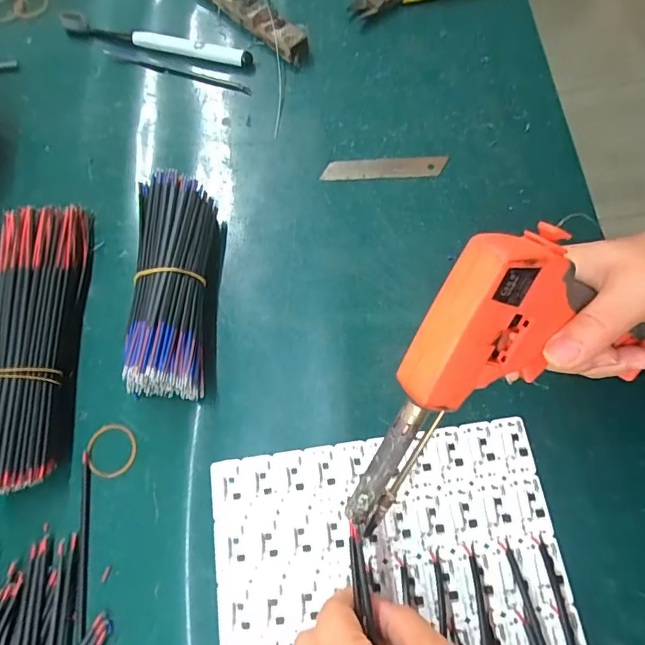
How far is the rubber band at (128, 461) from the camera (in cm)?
32.3
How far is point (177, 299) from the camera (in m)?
0.314
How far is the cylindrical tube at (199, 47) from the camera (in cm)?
43.9
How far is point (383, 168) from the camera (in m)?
0.387
